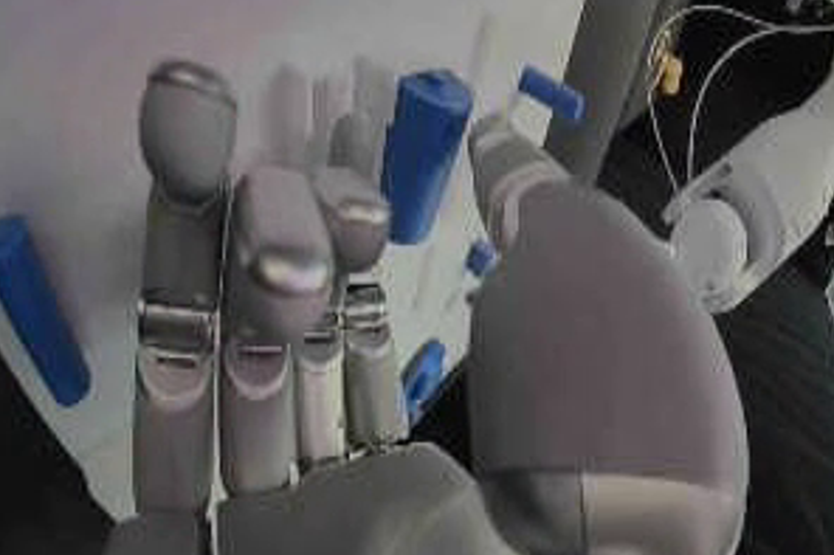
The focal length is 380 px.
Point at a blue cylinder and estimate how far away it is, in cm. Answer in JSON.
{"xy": [432, 111], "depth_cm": 13.8}
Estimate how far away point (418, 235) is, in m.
0.172
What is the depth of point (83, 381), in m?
0.091
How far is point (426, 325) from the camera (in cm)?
31.4
